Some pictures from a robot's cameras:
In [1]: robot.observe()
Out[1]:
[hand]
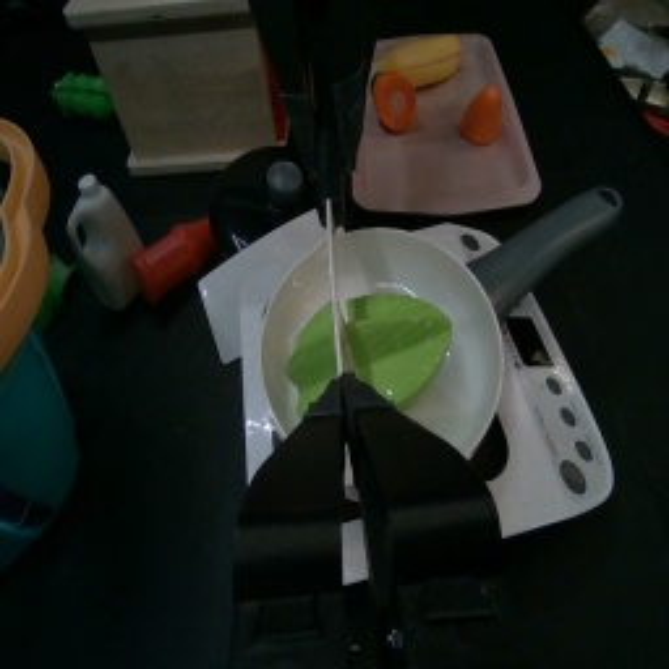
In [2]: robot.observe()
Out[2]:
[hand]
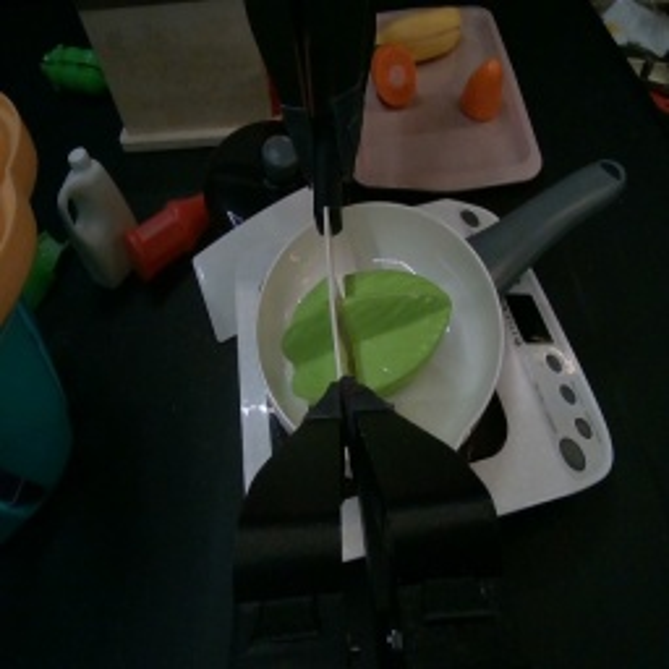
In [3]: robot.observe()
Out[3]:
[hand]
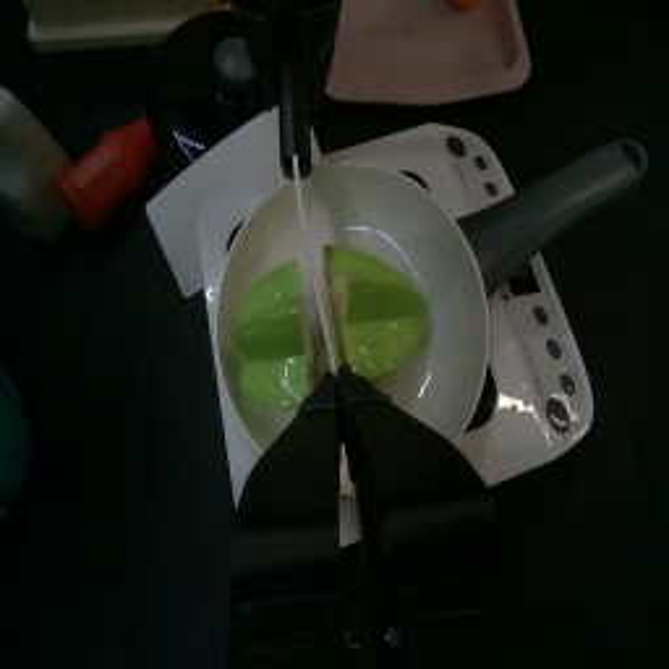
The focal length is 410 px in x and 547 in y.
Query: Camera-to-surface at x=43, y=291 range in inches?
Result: 9.2
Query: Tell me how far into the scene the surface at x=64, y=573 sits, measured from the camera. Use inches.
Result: 7.8
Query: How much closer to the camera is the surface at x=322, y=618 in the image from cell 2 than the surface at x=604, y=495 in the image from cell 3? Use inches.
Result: 5.5
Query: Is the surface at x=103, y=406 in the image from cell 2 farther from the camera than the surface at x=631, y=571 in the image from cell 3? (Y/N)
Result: Y
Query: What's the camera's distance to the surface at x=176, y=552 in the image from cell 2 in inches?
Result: 8.6
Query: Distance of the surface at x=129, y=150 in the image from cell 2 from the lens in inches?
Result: 16.3
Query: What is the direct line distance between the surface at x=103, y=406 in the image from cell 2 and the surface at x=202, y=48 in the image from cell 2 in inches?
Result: 9.6
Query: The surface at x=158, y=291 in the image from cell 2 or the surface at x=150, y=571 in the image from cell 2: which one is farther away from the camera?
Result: surface at x=158, y=291 in the image from cell 2
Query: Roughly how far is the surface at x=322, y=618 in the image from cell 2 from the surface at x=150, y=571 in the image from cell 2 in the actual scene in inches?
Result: 7.1
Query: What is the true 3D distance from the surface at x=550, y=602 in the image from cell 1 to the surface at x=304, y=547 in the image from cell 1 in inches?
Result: 7.0
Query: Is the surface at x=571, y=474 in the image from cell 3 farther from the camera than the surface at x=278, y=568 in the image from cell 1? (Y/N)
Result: Y
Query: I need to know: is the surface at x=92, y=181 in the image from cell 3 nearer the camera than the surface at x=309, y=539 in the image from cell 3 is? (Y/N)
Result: N
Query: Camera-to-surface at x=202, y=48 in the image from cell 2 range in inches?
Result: 14.0
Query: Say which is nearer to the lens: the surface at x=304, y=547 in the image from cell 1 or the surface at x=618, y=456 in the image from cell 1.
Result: surface at x=304, y=547 in the image from cell 1
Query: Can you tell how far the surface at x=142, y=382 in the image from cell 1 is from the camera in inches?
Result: 11.0
